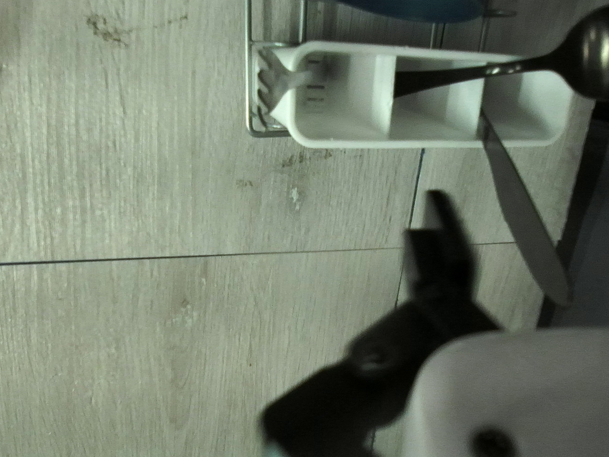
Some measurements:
Along the camera's viewing axis, the white holder at 439,144 is 24 cm out.
Along the camera's viewing axis, point 593,331 is 8 cm out.
Along the camera's viewing axis, point 273,343 is 37 cm out.
Along the camera's viewing axis, point 234,288 is 35 cm out.
Along the camera's viewing axis, point 110,345 is 33 cm out.
Along the camera's viewing axis, point 516,327 is 45 cm out.
Of point 510,292 and point 89,176, the one in front from the camera's view is point 89,176.
